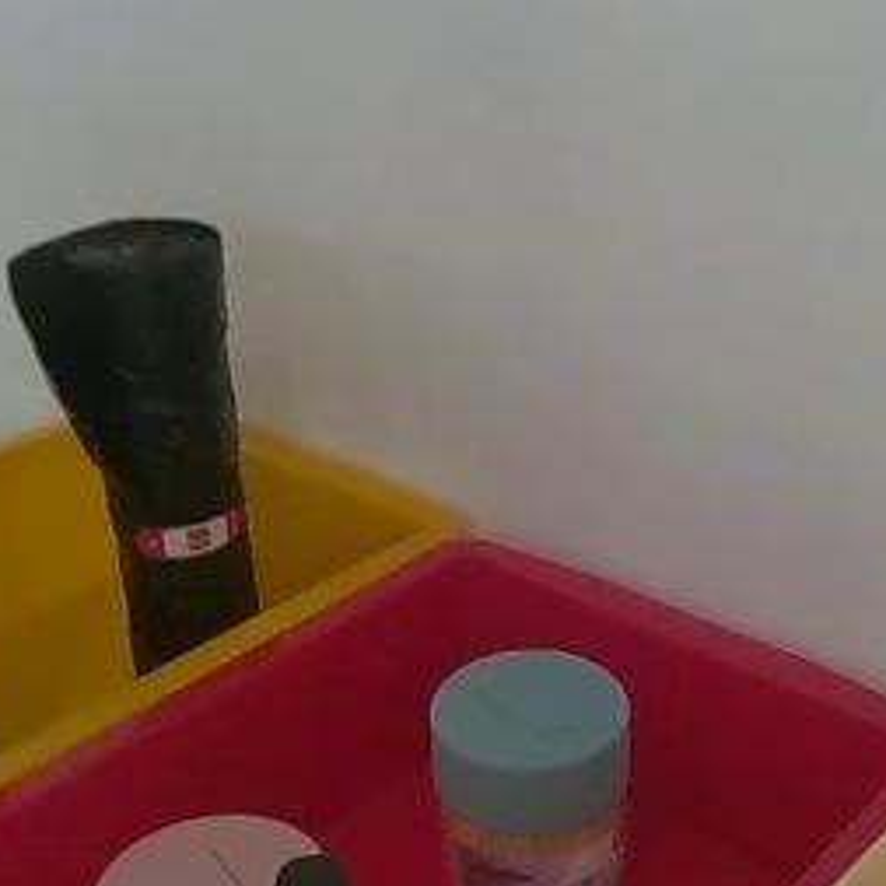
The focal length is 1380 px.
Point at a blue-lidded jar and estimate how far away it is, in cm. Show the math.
Pixel: (530, 723)
Edge pixels: (446, 821), (621, 821)
Apparent span = 621 - 446 = 175 px
Physical span: about 4.2 cm
Distance = focal length * physical span / apparent span = 1380 * 4.2 / 175 = 33.1 cm
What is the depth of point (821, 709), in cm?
36.2
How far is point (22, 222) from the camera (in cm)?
54.8
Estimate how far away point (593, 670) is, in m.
0.348
